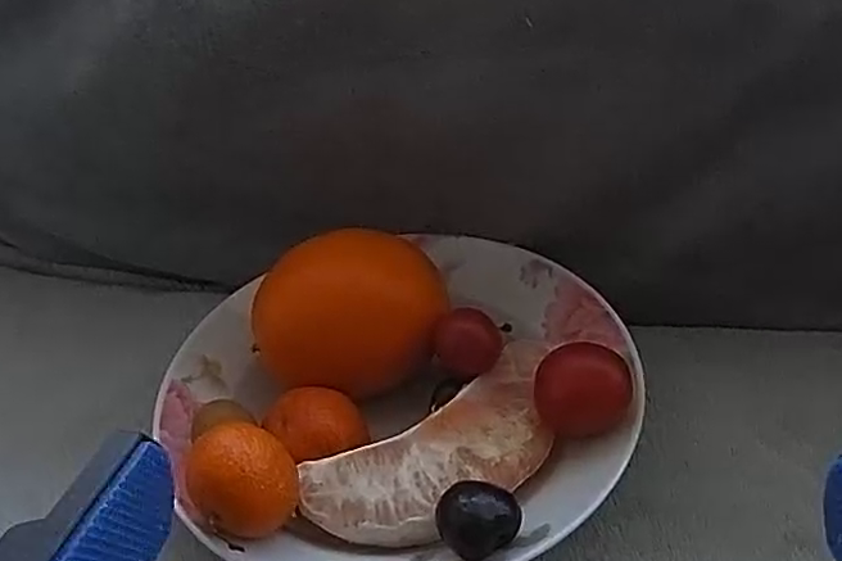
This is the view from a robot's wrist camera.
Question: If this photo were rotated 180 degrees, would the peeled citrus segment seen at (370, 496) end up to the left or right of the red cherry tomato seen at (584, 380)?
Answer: right

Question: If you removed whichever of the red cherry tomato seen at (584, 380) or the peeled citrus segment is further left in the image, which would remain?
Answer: the red cherry tomato

